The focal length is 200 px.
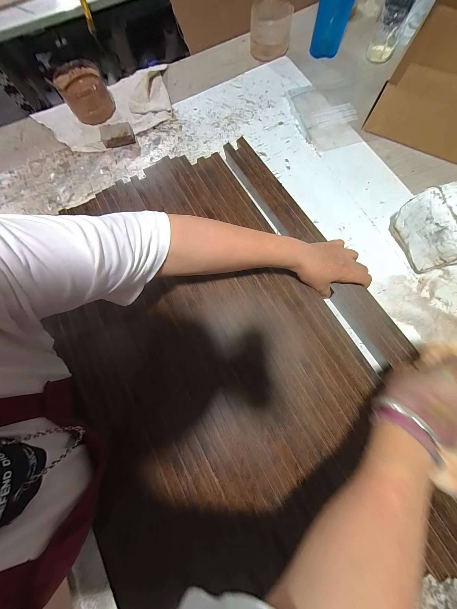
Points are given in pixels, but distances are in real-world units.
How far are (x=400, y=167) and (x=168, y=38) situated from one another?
5.112ft

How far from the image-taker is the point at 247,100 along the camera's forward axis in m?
0.51

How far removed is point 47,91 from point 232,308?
1.73m

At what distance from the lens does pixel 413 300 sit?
1.192ft

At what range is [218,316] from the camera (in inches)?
12.79

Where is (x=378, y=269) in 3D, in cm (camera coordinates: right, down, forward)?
(28.9, -6.8, 38.2)

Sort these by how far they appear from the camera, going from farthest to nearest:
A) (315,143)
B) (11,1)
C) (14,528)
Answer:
(11,1) > (315,143) > (14,528)

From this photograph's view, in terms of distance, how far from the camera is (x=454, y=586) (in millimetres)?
271

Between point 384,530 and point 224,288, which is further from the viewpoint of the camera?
point 224,288

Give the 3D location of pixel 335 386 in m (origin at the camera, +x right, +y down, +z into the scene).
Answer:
(0.157, 0.121, 0.291)

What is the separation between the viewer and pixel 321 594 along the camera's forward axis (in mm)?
144

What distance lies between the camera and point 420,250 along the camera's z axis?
34.3cm

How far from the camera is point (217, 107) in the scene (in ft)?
1.67

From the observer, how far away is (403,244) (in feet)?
1.24

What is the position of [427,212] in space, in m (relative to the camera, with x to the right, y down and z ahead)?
(0.316, -0.146, 0.314)

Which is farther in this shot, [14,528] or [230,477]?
[230,477]

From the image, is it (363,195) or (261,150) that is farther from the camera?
(261,150)

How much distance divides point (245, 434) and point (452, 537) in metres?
0.28

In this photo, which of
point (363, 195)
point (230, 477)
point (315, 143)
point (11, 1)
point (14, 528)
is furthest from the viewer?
point (11, 1)

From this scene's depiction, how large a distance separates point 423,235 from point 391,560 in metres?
0.41

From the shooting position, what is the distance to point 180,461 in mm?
273

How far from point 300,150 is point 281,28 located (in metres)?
0.40

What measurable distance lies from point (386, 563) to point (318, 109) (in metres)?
0.76
